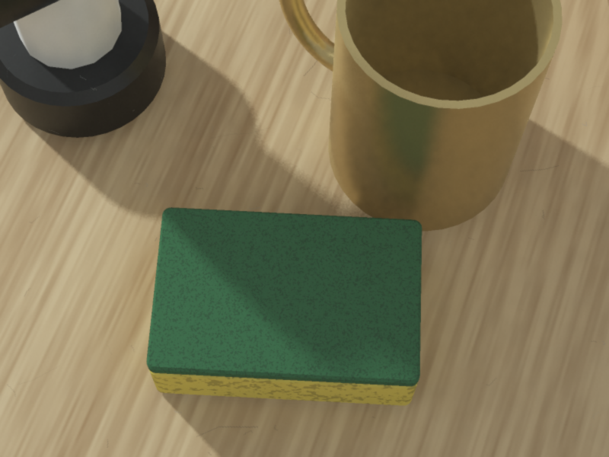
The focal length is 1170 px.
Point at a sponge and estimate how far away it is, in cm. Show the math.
Pixel: (287, 306)
Edge pixels: (153, 299), (420, 313)
Span in the image = √((420 - 153)² + (313 - 299)²) = 267 px
True span ≈ 9.9 cm
Depth = focal length · true span / span in the image = 1170 · 9.9 / 267 = 43.4 cm
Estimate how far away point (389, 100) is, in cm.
39.3
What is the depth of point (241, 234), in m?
0.442
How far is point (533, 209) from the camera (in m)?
0.485
